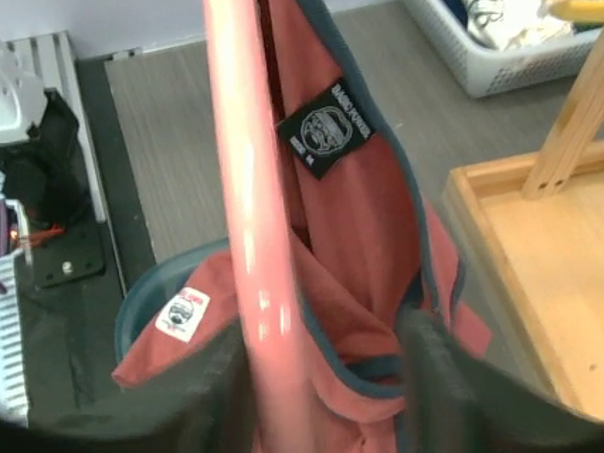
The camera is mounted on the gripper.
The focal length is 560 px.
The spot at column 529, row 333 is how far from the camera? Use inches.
~19.8in

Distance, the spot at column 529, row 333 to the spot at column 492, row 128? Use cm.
~31.4cm

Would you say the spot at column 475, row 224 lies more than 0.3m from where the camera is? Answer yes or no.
yes

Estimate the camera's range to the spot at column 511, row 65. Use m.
~0.673m

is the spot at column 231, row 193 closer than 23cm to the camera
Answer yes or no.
yes

